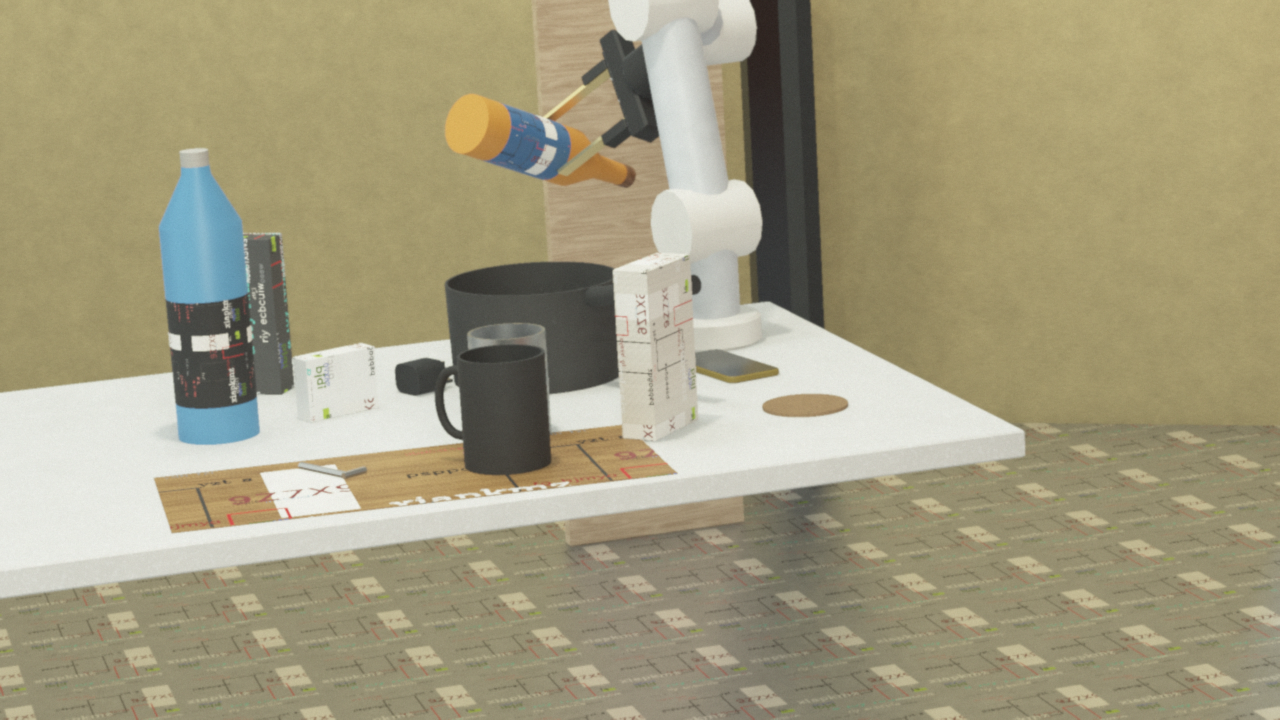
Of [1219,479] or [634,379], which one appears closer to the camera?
[634,379]

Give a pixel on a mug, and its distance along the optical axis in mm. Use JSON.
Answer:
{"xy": [500, 408], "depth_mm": 2858}

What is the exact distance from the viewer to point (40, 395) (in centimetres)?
335.2

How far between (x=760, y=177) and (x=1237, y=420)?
1164mm

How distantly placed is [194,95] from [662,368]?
3922 mm

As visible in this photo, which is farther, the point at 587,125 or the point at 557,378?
the point at 587,125

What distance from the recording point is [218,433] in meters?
3.068

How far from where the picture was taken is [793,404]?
3.086 meters

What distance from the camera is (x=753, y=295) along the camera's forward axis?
6.413 m

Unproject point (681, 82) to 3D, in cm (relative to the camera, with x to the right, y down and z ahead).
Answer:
(4.9, -32.5, 336.7)

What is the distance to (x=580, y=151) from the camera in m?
3.679

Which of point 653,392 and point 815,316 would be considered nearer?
point 653,392

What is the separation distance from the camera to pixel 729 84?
635.6 cm

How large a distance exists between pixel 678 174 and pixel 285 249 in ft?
11.369

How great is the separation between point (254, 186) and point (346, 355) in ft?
11.880

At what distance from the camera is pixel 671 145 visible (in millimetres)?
3377

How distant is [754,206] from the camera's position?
3.384 m

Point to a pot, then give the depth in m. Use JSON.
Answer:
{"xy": [561, 315], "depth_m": 3.196}

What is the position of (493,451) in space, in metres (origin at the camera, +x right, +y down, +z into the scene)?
(-0.146, 0.091, 2.869)
